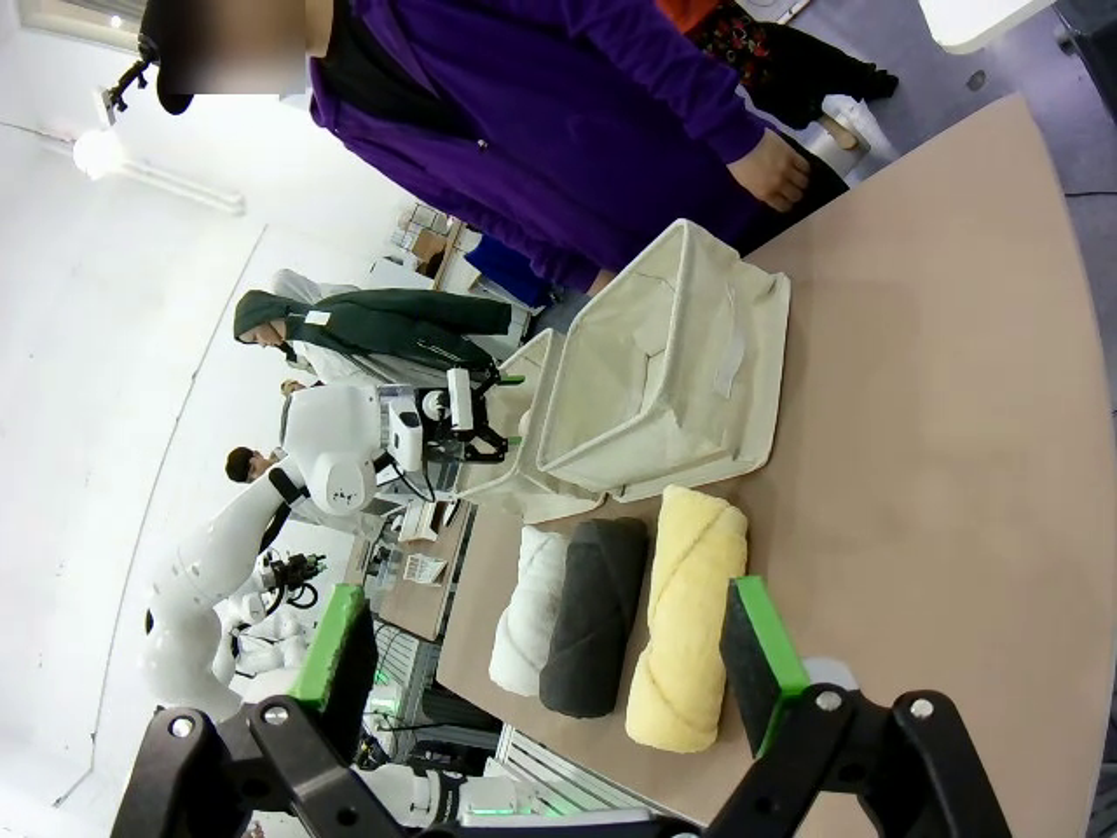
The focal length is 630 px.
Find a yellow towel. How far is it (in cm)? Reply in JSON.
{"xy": [676, 693], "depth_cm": 46.5}
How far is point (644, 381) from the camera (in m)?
0.83
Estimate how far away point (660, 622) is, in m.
0.50
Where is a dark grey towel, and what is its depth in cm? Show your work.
Position in the image: (606, 557)
Opposite edges: (572, 714), (615, 520)
Apparent size = √((615 − 572)² + (714 − 520)²) = 199 px
Actual size ≈ 21.1 cm
Distance = focal length × actual size ÷ apparent size = 630 × 21.1 ÷ 199 = 66.8 cm
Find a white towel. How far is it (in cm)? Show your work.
Position in the image: (520, 646)
Opposite edges: (511, 692), (546, 532)
Apparent size = √((546 − 511)² + (692 − 532)²) = 164 px
Actual size ≈ 20.9 cm
Distance = focal length × actual size ÷ apparent size = 630 × 20.9 ÷ 164 = 80.3 cm
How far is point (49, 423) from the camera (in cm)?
417.0
